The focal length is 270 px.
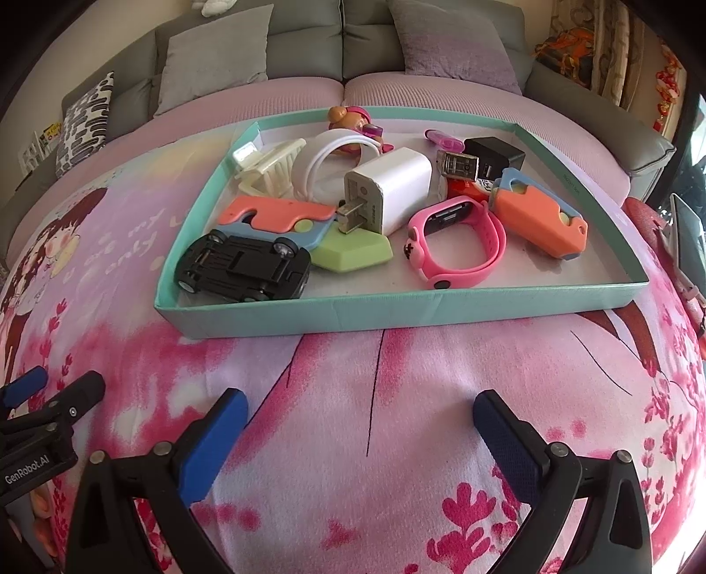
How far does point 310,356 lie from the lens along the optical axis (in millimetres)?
119

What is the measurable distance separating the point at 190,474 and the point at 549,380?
0.15 meters

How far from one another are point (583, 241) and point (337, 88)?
0.74 meters

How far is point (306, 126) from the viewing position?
0.23m

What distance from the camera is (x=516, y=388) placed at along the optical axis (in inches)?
4.10

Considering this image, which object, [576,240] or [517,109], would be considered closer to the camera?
[576,240]

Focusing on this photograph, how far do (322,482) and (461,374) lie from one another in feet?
0.24

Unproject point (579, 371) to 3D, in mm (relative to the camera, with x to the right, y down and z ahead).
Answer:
(114, 31, 103)

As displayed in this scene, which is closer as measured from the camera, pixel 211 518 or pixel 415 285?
pixel 211 518

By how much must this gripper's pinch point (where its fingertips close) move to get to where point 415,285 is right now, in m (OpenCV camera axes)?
(0.028, -0.050, 0.005)

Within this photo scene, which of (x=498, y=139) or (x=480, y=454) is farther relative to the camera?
(x=498, y=139)

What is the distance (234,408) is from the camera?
94 mm

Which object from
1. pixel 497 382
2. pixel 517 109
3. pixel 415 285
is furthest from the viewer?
pixel 517 109

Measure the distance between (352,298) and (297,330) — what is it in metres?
0.03

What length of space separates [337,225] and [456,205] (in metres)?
0.07

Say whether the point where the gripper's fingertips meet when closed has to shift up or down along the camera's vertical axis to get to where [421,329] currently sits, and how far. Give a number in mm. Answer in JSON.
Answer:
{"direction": "up", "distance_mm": 29}

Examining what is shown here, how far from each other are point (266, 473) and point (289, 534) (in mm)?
27

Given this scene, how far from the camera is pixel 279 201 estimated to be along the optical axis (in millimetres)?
143

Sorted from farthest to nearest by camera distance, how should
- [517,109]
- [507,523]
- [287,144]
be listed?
1. [517,109]
2. [287,144]
3. [507,523]

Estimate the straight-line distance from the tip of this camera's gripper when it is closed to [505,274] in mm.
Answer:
100

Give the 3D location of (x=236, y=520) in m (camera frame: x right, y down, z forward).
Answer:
(-0.049, 0.084, 0.077)

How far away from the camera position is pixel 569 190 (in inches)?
6.57

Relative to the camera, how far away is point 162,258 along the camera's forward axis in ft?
0.52

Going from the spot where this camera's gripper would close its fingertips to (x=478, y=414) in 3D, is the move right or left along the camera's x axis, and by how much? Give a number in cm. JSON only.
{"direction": "right", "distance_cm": 4.8}

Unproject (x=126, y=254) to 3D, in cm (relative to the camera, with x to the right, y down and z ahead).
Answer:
(-19.7, -4.9, 16.5)

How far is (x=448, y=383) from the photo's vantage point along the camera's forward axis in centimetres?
11.0

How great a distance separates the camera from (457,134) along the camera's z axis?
0.765 feet
